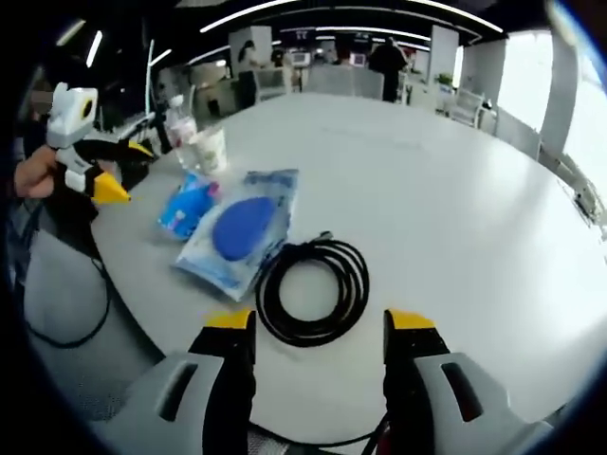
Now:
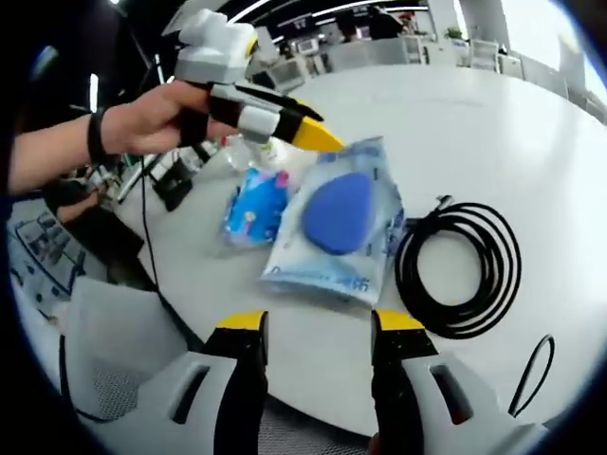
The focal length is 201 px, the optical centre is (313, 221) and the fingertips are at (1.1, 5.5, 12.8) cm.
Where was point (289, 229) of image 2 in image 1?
[202, 232]
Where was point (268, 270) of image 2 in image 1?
[179, 260]
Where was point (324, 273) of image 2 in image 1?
[214, 270]
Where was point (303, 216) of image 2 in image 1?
[215, 224]
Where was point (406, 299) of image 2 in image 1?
[264, 304]
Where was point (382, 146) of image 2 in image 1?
[296, 179]
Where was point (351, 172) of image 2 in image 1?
[263, 196]
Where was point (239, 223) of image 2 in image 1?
[170, 218]
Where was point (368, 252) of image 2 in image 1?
[248, 262]
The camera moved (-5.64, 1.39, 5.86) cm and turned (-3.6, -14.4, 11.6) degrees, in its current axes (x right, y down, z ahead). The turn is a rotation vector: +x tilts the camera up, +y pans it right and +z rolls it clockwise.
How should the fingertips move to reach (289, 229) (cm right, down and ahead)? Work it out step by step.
In image 1: (202, 232)
Lens distortion: too large to triangulate
Depth ≈ 22.0 cm
Right of the camera = (x - centre x) * depth / focal length = (289 - 313) * 22.0 / 201 = -2.6 cm
Down from the camera = (y - centre y) * depth / focal length = (229 - 221) * 22.0 / 201 = 0.9 cm
Offset = (right, down, depth) - fingertips = (-2.6, 0.9, 22.0) - (1.1, 5.5, 12.8) = (-3.7, -4.6, 9.2) cm
If I closed now, would that point be between the fingertips? no
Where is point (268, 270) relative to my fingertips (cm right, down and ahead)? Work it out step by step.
In image 1: (179, 260)
Lens distortion: too large to triangulate
Depth ≈ 18.0 cm
Right of the camera = (x - centre x) * depth / focal length = (268 - 313) * 18.0 / 201 = -4.0 cm
Down from the camera = (y - centre y) * depth / focal length = (270 - 221) * 18.0 / 201 = 4.4 cm
Offset = (right, down, depth) - fingertips = (-4.0, 4.4, 18.0) - (1.1, 5.5, 12.8) = (-5.1, -1.1, 5.2) cm
If I closed now, would that point be between the fingertips? no
